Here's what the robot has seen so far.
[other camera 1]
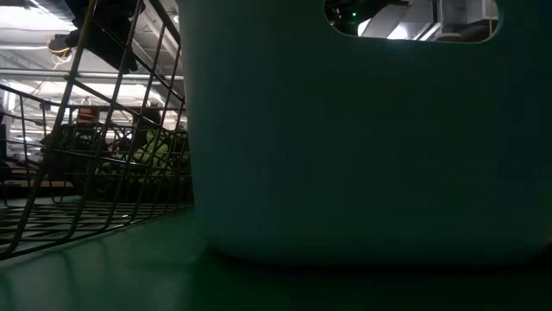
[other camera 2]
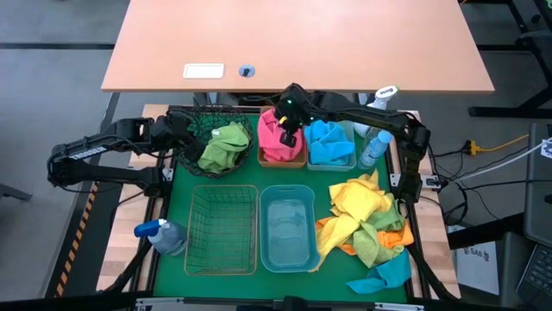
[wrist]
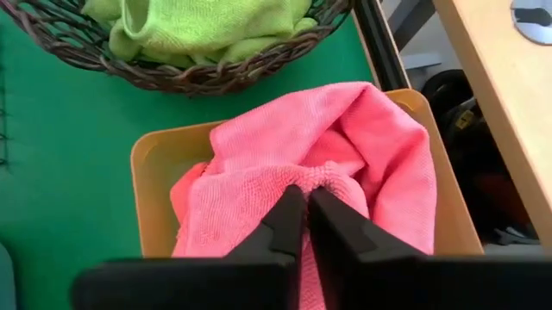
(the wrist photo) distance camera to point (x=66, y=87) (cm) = 29.3
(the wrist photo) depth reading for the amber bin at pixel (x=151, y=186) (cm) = 23.1
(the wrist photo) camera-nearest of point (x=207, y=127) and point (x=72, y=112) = point (x=207, y=127)
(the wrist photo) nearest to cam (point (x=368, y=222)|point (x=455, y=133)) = point (x=368, y=222)
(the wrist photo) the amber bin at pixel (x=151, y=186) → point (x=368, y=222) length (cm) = 20.3
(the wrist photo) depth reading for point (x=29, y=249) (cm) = 24.9
